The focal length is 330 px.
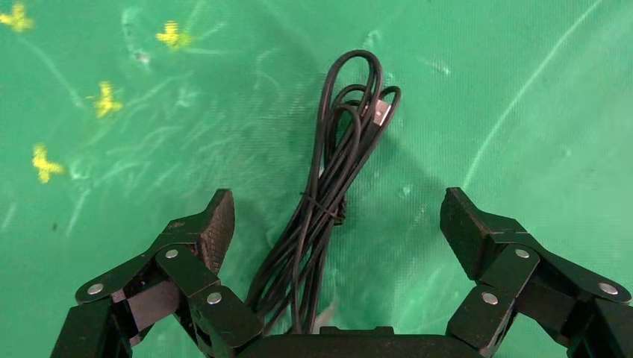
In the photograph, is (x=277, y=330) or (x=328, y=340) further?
(x=277, y=330)

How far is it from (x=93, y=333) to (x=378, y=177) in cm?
12.4

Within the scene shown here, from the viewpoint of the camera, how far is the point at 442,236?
0.16 meters

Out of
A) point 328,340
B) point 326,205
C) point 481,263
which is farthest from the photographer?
point 326,205

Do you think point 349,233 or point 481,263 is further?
point 349,233

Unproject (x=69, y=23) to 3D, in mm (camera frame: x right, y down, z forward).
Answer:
(-119, -76, 155)

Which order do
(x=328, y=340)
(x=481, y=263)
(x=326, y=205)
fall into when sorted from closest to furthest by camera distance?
(x=328, y=340) → (x=481, y=263) → (x=326, y=205)

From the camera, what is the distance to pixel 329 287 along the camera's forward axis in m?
0.16

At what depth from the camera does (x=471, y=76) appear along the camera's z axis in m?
0.16

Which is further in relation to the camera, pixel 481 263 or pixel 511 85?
pixel 511 85

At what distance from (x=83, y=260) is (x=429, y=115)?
0.18 meters

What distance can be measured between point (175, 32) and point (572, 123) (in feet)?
0.67

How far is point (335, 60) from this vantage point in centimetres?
16.2

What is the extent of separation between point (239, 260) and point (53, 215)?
0.296 ft

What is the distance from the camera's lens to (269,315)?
0.510ft

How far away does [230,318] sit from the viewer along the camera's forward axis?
0.08 meters

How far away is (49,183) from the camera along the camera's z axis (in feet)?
0.50

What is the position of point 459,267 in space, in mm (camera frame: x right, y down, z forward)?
(69, 42, 159)

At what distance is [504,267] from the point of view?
0.09 metres

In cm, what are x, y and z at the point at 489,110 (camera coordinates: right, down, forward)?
(8.6, -3.6, 16.4)

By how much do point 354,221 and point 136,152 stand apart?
0.361ft

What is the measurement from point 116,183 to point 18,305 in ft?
0.23

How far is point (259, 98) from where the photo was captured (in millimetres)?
159
